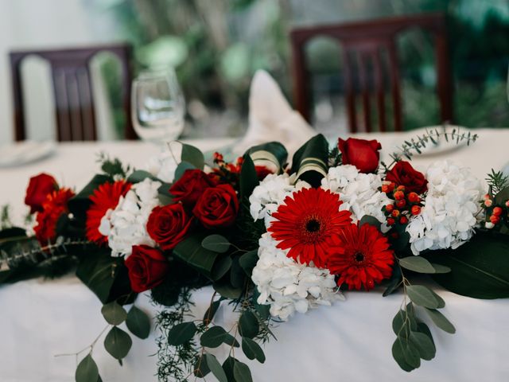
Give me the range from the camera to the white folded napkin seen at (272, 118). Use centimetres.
253.9

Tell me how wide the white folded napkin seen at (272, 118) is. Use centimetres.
17.6

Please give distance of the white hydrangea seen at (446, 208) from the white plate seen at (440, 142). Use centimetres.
80.2

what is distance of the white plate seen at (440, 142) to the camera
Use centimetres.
241.9

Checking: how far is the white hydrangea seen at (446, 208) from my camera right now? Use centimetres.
164.1

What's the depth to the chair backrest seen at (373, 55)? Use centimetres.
312.2

